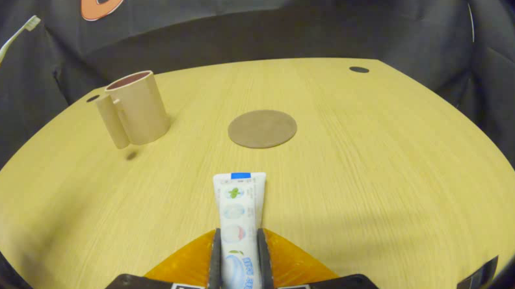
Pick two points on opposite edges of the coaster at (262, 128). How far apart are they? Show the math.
Real size ≈ 9.1 cm
Edge pixels: (227, 129), (297, 129)
Size in the image = 297 − 227 = 70 px
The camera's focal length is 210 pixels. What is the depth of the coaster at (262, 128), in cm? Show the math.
Distance from the camera = focal length × real size ÷ size in the image = 210 × 9.1 ÷ 70 = 27.3 cm
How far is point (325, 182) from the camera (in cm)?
17.9
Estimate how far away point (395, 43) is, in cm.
43.8
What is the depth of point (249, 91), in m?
0.386
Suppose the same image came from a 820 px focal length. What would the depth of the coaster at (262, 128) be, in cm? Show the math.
Distance from the camera = focal length × real size ÷ size in the image = 820 × 9.1 ÷ 70 = 106.6 cm
